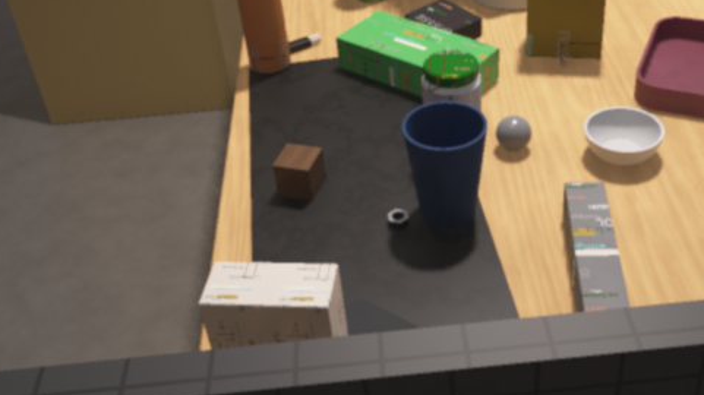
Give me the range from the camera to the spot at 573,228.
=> 80.6 cm.
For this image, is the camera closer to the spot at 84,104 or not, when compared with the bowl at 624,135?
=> No.
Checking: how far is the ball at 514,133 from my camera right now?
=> 94.8 cm.
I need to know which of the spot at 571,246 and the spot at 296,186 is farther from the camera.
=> The spot at 296,186.
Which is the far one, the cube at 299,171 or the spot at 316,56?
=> The spot at 316,56.
